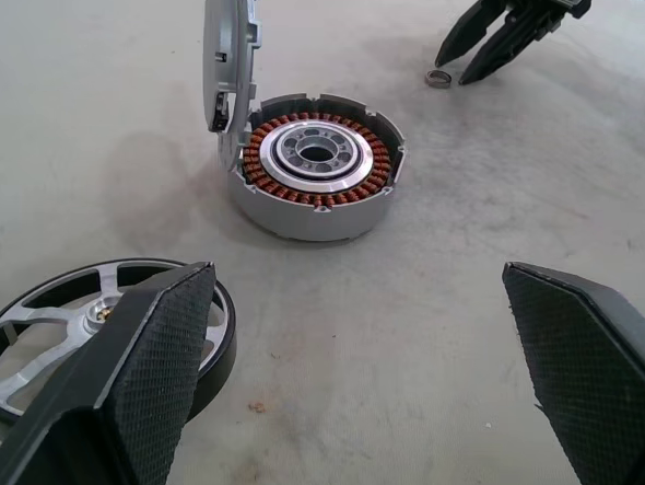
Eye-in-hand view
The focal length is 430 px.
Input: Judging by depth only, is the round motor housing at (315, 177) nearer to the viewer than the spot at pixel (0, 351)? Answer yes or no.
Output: no
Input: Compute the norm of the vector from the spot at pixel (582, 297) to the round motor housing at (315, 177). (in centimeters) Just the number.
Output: 15.0
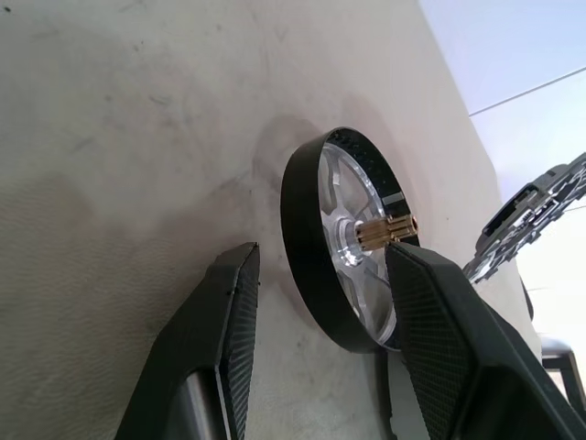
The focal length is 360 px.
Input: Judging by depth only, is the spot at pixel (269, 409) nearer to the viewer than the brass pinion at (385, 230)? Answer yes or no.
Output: yes
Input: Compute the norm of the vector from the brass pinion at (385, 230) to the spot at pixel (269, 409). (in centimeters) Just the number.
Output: 8.6
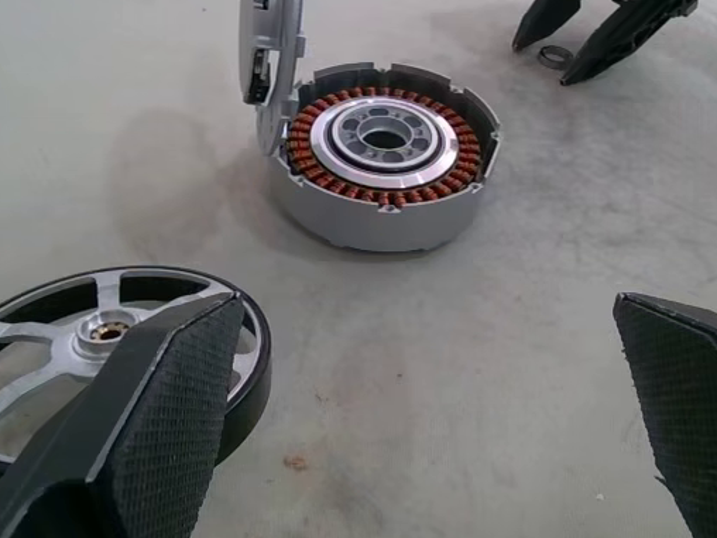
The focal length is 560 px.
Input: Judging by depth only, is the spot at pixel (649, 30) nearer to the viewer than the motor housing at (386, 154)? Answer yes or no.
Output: no
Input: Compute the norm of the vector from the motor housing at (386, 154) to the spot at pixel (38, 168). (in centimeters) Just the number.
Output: 14.1
